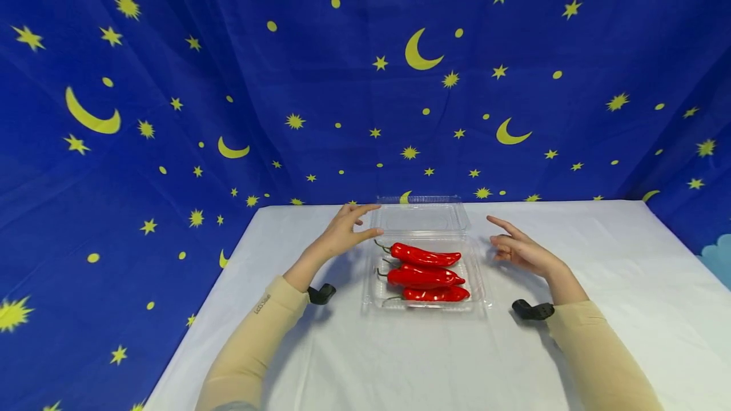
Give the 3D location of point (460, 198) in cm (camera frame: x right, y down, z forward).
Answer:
(24.7, -2.1, 71.7)

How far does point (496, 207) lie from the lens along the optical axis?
0.709 metres

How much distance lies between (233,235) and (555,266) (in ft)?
2.242

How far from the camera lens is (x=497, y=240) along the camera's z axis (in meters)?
0.508

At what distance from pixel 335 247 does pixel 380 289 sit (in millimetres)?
173

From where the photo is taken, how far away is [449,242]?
611mm

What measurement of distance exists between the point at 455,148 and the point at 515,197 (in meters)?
0.225

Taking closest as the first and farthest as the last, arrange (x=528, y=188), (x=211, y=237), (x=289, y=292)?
1. (x=289, y=292)
2. (x=211, y=237)
3. (x=528, y=188)

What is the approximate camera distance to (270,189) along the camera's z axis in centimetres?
74.2

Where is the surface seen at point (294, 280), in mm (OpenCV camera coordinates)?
(-112, 128, 413)

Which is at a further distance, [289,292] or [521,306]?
[521,306]

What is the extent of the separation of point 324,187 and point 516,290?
50.7 centimetres

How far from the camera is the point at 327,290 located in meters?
0.460

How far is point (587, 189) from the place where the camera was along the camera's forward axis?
0.673m

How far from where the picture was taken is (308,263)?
42.8 cm

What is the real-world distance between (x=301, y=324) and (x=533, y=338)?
1.350 ft

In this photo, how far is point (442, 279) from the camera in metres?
0.475

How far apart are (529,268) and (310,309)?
43.6 cm

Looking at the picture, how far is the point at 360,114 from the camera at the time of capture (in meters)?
0.564

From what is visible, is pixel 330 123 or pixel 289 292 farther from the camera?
pixel 330 123

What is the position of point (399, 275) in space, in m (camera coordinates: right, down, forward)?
(0.060, 0.146, 0.510)

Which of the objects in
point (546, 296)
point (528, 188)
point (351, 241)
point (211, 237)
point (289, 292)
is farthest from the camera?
point (528, 188)

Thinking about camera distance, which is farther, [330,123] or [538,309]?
[330,123]
